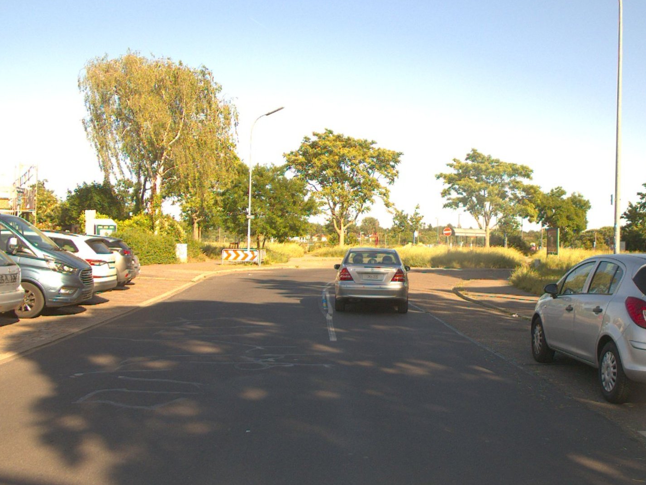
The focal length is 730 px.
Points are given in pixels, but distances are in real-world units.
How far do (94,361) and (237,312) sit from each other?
22.9 ft

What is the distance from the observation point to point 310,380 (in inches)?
322

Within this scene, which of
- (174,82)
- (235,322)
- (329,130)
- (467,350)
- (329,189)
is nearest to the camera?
(467,350)

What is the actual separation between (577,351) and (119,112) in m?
43.3

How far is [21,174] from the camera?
3472 centimetres

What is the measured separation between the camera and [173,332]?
12713 millimetres

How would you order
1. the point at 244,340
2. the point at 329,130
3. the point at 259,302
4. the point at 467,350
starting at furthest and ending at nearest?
the point at 329,130
the point at 259,302
the point at 244,340
the point at 467,350

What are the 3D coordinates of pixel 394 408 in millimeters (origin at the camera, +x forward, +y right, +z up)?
(6839, 676, -1482)

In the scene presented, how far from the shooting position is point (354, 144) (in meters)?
74.4

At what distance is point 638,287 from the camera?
279 inches

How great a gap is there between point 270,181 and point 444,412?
45.1 m

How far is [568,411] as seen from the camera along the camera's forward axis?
674cm

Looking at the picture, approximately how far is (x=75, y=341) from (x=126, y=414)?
542 centimetres

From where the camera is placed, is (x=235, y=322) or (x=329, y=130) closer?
(x=235, y=322)

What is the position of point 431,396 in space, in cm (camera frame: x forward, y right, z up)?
(741, 111, -150)

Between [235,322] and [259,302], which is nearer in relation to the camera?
[235,322]

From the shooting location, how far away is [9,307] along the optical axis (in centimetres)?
1264

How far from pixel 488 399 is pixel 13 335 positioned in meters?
8.31

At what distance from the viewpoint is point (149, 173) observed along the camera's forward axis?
5234 cm

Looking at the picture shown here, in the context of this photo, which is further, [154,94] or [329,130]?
[329,130]

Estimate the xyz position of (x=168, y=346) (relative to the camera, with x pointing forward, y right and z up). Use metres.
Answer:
(10.96, -2.27, -1.46)

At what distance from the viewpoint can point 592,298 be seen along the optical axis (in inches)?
315

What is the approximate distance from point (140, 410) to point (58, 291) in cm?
868
